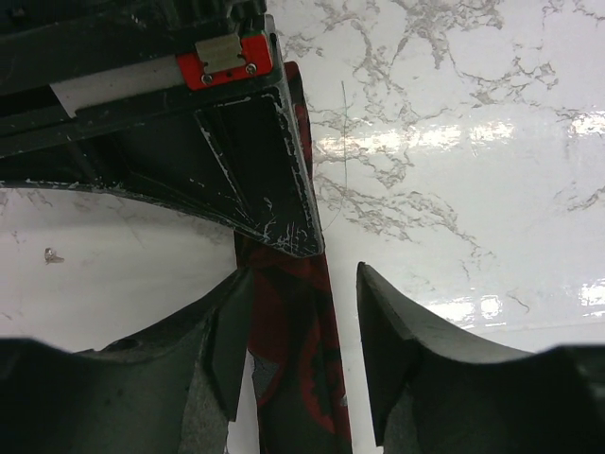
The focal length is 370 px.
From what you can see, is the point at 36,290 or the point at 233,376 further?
the point at 36,290

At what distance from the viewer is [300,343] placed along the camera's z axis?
16.5cm

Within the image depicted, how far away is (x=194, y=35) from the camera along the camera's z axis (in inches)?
2.93

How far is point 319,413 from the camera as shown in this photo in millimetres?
166

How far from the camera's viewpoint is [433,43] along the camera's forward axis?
0.172 m

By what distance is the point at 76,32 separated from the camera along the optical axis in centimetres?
7.1

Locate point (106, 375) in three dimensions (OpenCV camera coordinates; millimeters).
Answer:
(-25, 18, 45)

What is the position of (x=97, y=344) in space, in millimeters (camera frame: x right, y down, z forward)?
(-100, 56, 175)

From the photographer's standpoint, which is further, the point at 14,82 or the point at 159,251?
the point at 159,251

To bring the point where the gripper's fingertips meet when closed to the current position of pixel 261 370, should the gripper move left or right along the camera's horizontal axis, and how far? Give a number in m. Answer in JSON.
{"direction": "left", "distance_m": 0.019}

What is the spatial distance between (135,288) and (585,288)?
0.217m

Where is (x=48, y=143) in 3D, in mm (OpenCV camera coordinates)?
(-65, -21, 92)

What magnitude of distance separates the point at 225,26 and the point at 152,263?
128 millimetres

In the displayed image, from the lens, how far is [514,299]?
0.586 feet

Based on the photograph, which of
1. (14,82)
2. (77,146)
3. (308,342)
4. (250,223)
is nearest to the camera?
(14,82)

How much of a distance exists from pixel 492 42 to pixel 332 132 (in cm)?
8.7

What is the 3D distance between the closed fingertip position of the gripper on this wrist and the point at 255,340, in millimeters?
42

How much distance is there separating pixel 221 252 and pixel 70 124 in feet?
0.310

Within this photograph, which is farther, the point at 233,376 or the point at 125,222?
the point at 125,222

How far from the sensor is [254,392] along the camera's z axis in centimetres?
17.7

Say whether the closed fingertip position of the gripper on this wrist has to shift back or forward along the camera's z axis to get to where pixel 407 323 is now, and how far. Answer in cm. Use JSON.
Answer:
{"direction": "back", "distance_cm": 6.0}

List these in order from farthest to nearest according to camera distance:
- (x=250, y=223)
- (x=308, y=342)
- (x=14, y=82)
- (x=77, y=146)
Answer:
(x=308, y=342) > (x=250, y=223) > (x=77, y=146) > (x=14, y=82)

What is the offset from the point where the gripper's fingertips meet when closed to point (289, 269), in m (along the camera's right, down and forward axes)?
(-0.006, -0.001, 0.015)

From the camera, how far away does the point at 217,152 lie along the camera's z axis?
0.350 ft

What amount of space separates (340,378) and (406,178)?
0.098 meters

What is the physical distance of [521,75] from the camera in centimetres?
17.3

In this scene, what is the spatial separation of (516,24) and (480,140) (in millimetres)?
57
